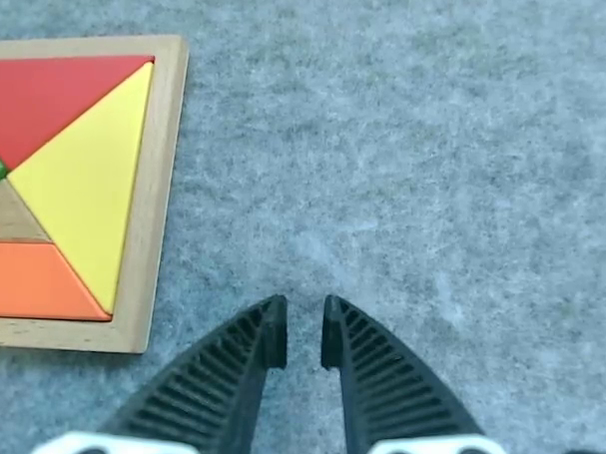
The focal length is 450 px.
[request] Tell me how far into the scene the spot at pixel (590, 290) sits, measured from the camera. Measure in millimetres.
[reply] 142 millimetres.
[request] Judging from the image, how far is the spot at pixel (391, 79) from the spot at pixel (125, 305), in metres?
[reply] 0.125 metres.
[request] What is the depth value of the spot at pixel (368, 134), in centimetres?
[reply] 16.5 centimetres.
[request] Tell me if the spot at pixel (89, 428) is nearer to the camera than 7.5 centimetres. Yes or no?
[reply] No.
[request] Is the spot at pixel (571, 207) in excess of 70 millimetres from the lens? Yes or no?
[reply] Yes.
